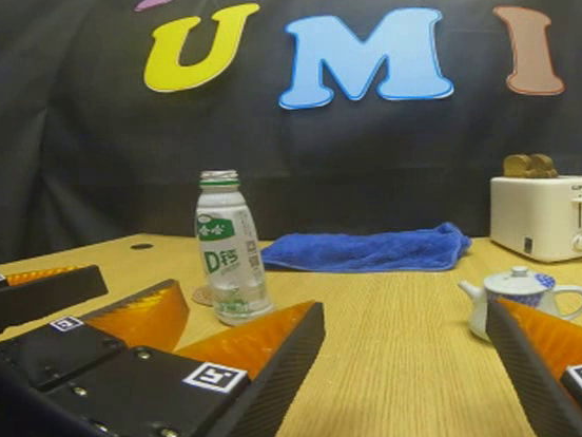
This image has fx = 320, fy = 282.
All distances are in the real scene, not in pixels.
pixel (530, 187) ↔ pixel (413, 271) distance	25.0cm
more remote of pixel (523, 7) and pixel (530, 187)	pixel (523, 7)
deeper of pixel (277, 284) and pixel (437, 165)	pixel (437, 165)
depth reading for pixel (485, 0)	49.2cm
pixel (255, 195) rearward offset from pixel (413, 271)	26.1cm
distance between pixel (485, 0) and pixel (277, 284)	86.8cm
